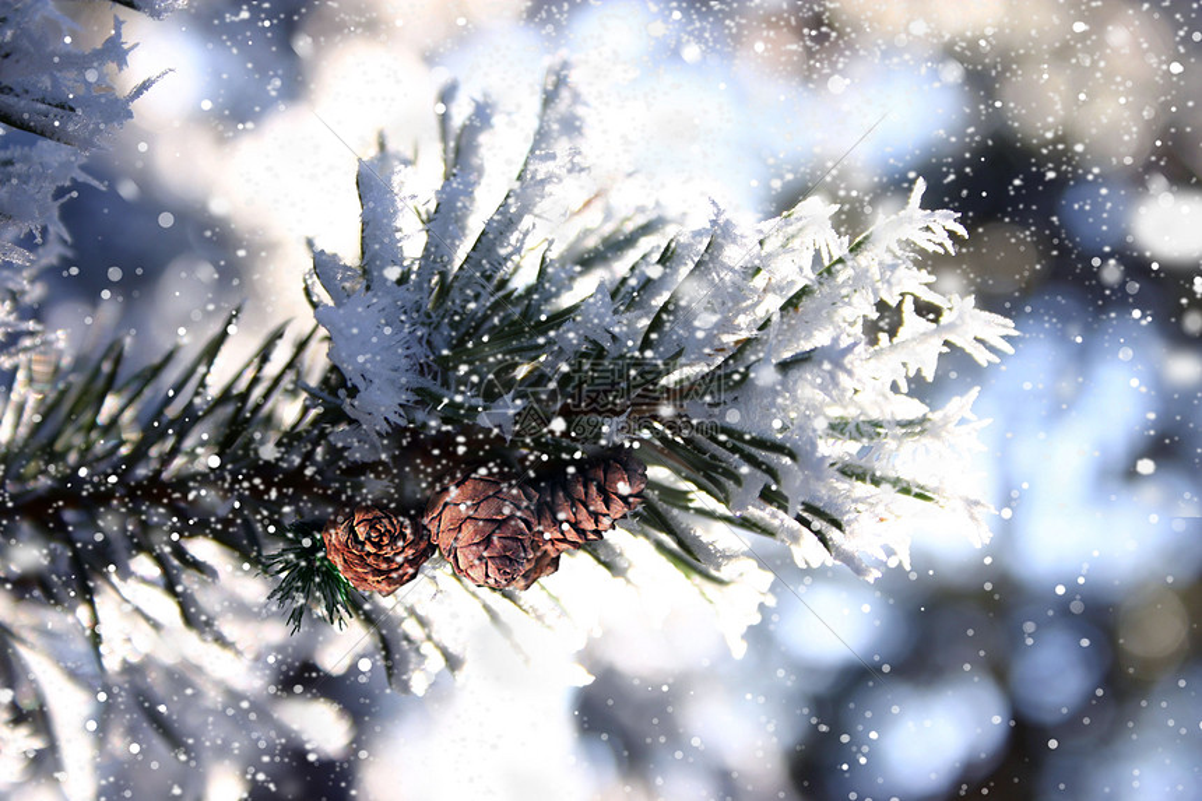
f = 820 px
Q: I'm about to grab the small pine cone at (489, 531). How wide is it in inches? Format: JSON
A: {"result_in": 0.9}
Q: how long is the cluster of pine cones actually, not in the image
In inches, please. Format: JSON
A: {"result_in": 2.6}
